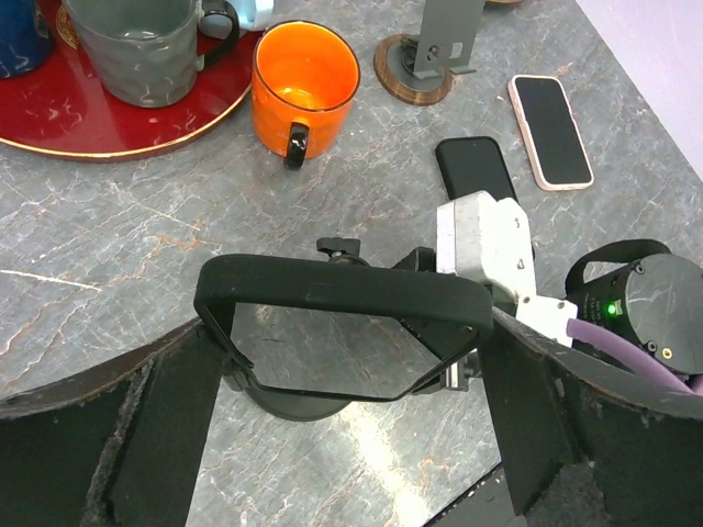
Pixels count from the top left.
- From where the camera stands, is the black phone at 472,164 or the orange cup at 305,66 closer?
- It looks like the orange cup is nearer.
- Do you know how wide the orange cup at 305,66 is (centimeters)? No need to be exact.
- Probably around 8 cm.
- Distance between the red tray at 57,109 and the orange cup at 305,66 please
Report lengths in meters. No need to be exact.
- Just about 0.21 m.
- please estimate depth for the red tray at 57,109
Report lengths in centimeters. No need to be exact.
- Estimated at 36 cm.
